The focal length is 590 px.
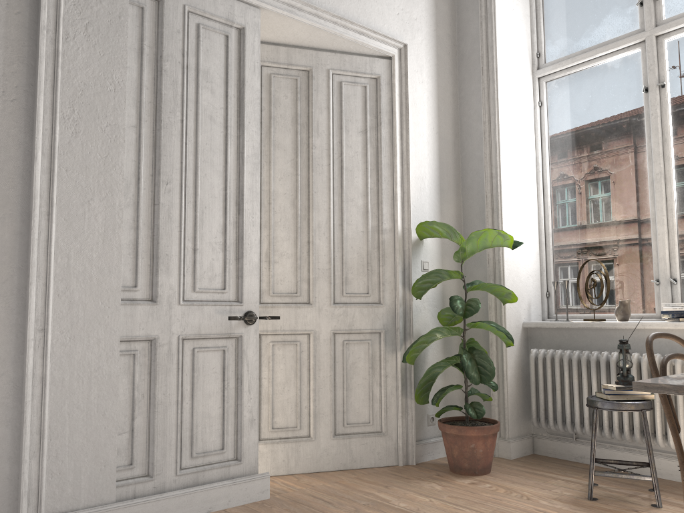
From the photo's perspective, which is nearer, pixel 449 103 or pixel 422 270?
pixel 422 270

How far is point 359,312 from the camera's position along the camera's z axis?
396 centimetres

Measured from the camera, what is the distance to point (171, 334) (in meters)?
3.01

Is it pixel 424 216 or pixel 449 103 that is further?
pixel 449 103

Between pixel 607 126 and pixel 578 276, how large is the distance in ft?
3.59

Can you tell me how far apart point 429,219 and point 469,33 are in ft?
5.02

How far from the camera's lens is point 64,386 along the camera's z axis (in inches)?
104

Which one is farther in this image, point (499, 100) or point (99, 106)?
point (499, 100)

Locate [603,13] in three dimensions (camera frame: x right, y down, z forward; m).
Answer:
(1.89, -1.80, 4.29)

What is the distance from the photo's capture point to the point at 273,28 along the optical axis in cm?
378

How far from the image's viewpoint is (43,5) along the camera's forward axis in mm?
2687

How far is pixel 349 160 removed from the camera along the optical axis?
406cm

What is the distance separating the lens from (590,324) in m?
3.92

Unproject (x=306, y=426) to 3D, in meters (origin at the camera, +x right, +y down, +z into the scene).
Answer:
(-0.23, 1.06, 3.81)

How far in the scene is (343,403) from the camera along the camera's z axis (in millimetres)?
3886

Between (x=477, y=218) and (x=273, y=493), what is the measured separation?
2415 millimetres

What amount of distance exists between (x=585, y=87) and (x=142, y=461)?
3.86m

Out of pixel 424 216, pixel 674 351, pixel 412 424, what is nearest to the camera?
pixel 674 351

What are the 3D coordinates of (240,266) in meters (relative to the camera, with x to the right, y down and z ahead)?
(-0.57, 0.03, 3.31)

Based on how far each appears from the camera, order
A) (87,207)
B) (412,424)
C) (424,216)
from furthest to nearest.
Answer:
(424,216)
(412,424)
(87,207)

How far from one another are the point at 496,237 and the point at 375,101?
4.23 ft

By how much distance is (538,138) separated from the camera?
459cm

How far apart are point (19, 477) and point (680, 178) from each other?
406 centimetres
